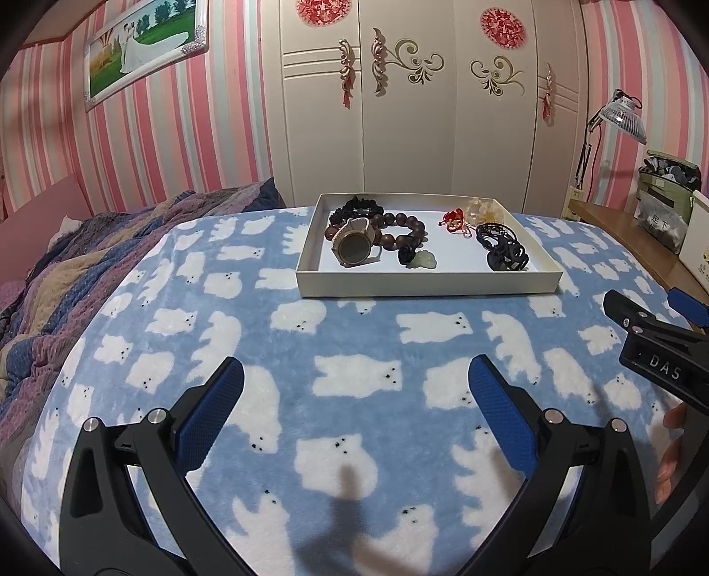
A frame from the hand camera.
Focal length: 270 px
[request] Checking: how far is the spot at pixel (467, 264) from my camera right now (metres)? Number only.
[reply] 0.346
[request] Looking at this photo, is the spot at pixel (504, 201) or the spot at pixel (282, 288) farther from where the picture was taken?
[reply] spot at pixel (504, 201)
[request] Which of the spot at pixel (183, 230) and the spot at pixel (306, 193) is the camera farther from?
[reply] spot at pixel (306, 193)
[request] How far away does the spot at pixel (348, 221) sit from the point where this was shot (metres)? Number only.
[reply] 0.380
[request] Give the depth of the spot at pixel (465, 268) relative to the camera. Use metres. Number only.
[reply] 0.338
[request] Please compute the straight-line distance between the spot at pixel (183, 230) and the spot at pixel (348, 221). Use metres. Number only.
[reply] 0.339
[request] dist the spot at pixel (467, 264) to the spot at pixel (306, 193) (metres)? Number only.
[reply] 0.959
[request] Measure the straight-line distance from the spot at pixel (504, 201) to the spot at pixel (465, 268). Use metres. Number only.
[reply] 1.061
